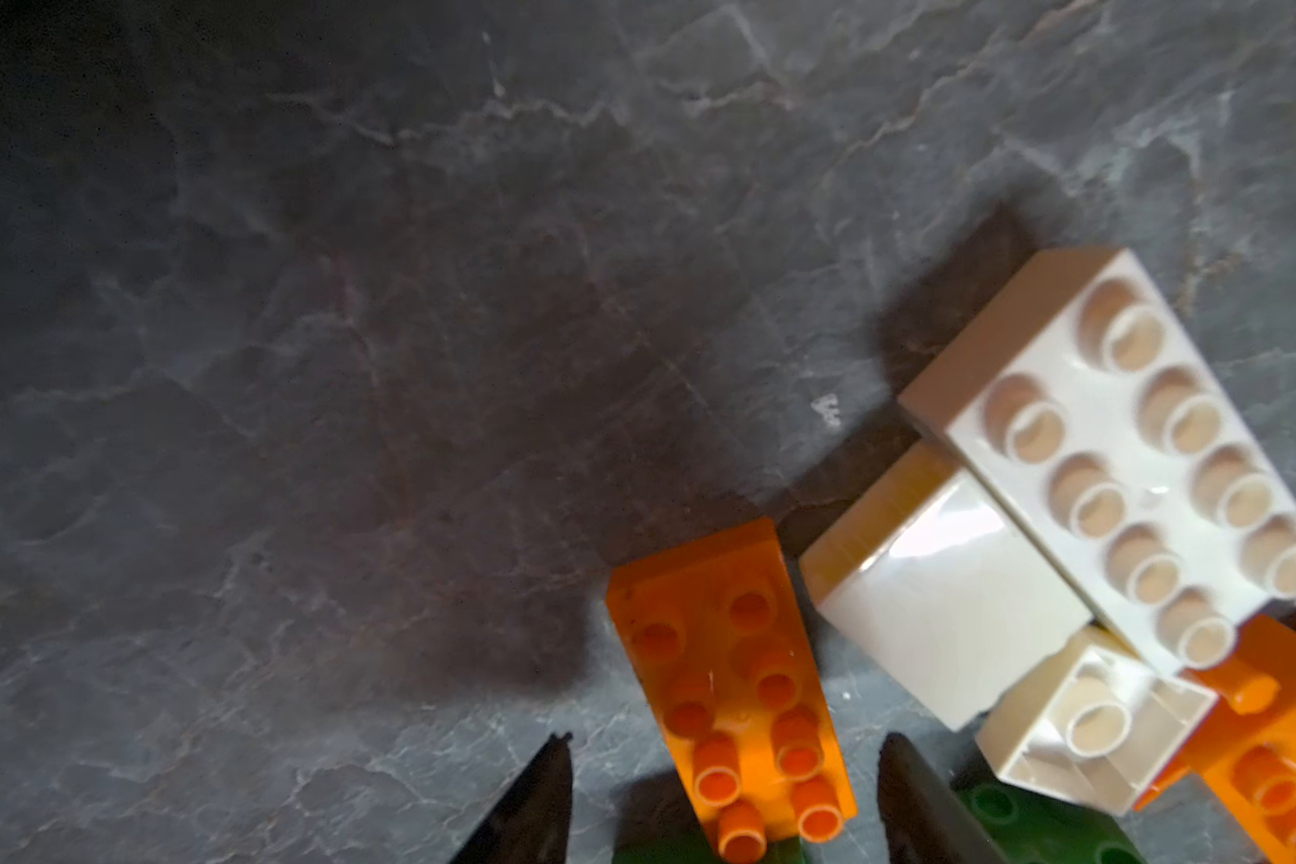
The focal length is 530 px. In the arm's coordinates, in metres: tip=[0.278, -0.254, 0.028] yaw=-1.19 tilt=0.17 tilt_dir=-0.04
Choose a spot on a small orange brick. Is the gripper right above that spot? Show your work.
Small orange brick: at (733, 689)
Where the gripper would land: (724, 743)
Offset right in the picture ≈ 0.002 m
Offset up in the picture ≈ 0.011 m
Picture right, in the arm's axes = (cos(yaw), sin(yaw)) = (cos(-1.19), sin(-1.19)) = (0.372, -0.928)
Picture up, in the arm's axes = (-sin(yaw), cos(yaw)) = (0.928, 0.372)
Move = offset right × picture right + offset up × picture up = 0.002 × (0.372, -0.928) + 0.011 × (0.928, 0.372) = (0.011, 0.002) m
New position = tip + move = (0.278, -0.254) + (0.011, 0.002) = (0.289, -0.252) m
Length of the move = √(0.011² + 0.002²) = 0.011 m
Lined up (within 0.02 m)? 0.011 < 0.02, so yes
